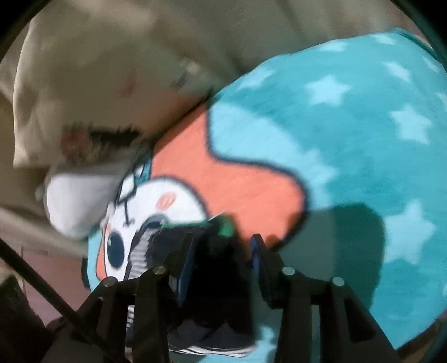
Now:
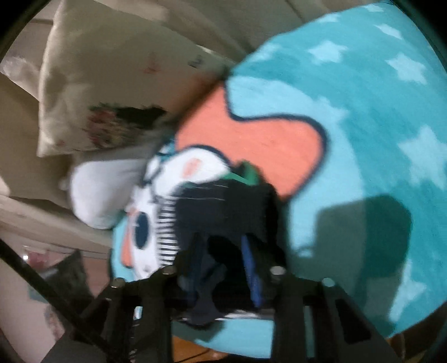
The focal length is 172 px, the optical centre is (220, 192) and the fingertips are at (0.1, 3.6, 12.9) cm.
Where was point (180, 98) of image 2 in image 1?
[159, 119]
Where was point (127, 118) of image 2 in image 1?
[102, 138]
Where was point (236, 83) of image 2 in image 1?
[221, 113]
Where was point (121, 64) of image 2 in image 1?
[97, 80]
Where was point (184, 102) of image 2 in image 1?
[163, 123]
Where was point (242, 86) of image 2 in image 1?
[227, 117]
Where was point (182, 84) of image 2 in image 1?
[162, 106]
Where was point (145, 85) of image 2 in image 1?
[122, 105]
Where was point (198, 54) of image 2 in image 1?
[183, 74]
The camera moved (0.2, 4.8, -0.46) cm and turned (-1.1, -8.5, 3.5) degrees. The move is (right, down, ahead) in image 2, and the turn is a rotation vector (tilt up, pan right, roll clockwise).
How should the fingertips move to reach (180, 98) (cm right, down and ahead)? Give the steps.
In image 1: (159, 119)
Lens distortion: too large to triangulate
Depth ≈ 26.5 cm
Right of the camera ≈ -7.0 cm
Down from the camera ≈ -16.6 cm
Offset = (right, down, depth) - fingertips = (-7.0, -16.6, 26.5) - (0.1, 3.6, 12.9) = (-7.1, -20.2, 13.6) cm
Would the fingertips close on that exact spot? no
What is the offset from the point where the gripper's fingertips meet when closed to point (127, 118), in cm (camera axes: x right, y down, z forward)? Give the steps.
In image 1: (102, 138)
Lens distortion: too large to triangulate
Depth ≈ 24.5 cm
Right of the camera ≈ -15.9 cm
Down from the camera ≈ -12.7 cm
Offset = (right, down, depth) - fingertips = (-15.9, -12.7, 24.5) - (0.1, 3.6, 12.9) = (-16.0, -16.3, 11.6) cm
Would the fingertips close on that exact spot? no
